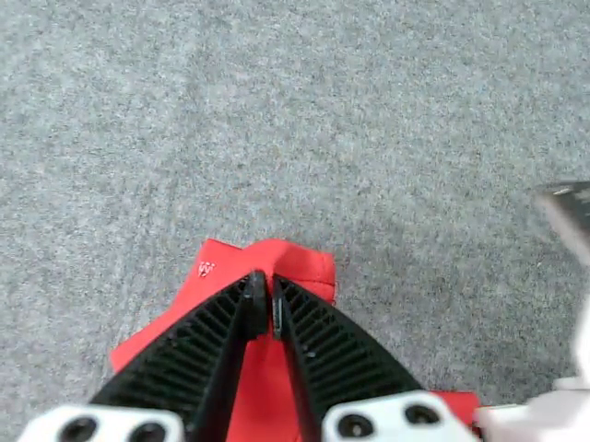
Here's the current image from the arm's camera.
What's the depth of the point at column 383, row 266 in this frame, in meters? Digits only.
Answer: 0.266
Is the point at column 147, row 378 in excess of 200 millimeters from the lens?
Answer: No.
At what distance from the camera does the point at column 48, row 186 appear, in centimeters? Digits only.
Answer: 26.5
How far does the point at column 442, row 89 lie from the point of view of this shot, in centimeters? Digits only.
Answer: 30.3
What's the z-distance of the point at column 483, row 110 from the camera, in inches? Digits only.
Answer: 11.8
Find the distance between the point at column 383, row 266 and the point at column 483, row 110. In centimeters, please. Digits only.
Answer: 13.8
